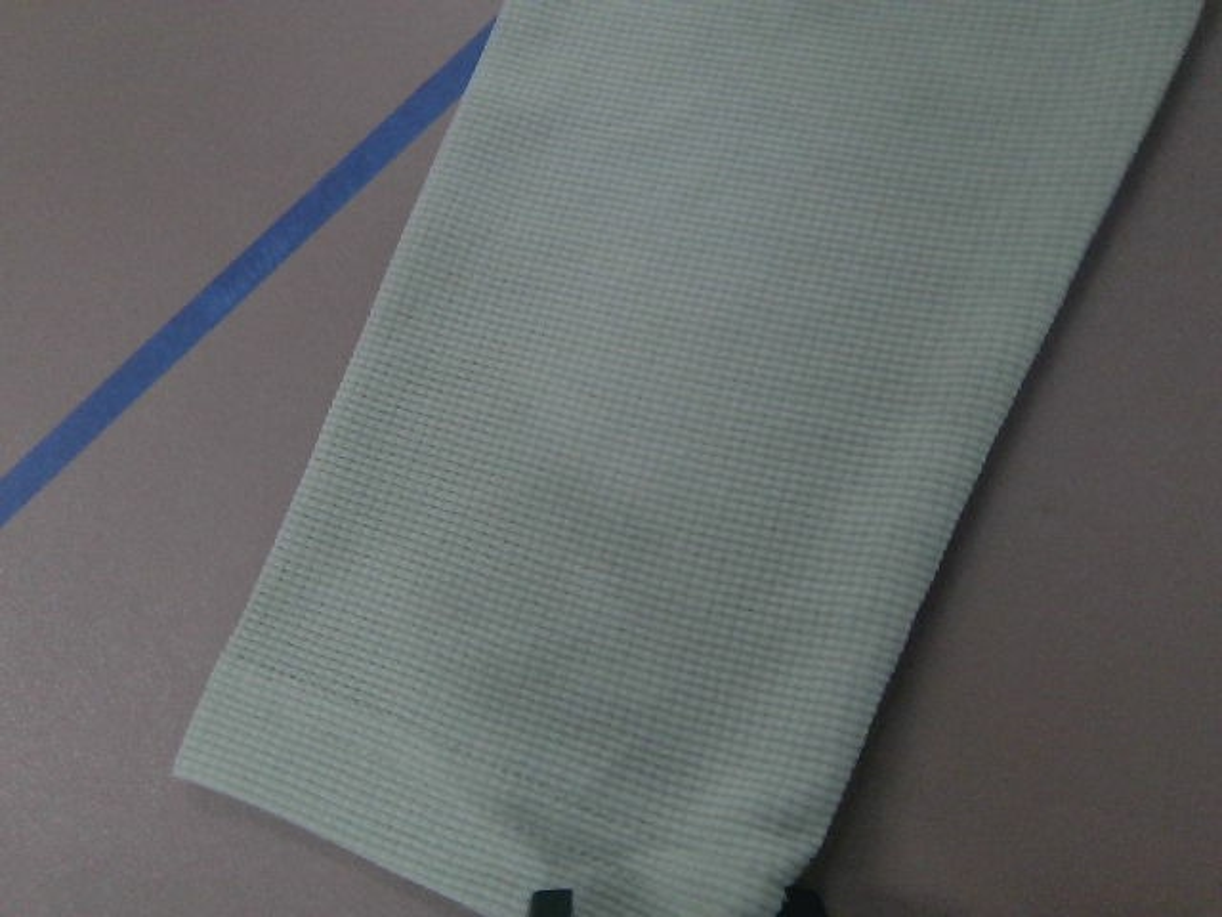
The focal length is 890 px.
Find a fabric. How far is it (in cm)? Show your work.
Location: (732, 268)
Edge pixels: (396, 255), (958, 512)
Size in the image = √((958 − 396)² + (512 − 255)²) = 618 px
Actual size ≈ 12.8 cm
Distance from the camera = focal length × actual size / size in the image = 890 × 12.8 / 618 = 18.4 cm
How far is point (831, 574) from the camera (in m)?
0.16
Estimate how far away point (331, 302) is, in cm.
19.8
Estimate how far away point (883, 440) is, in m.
0.17
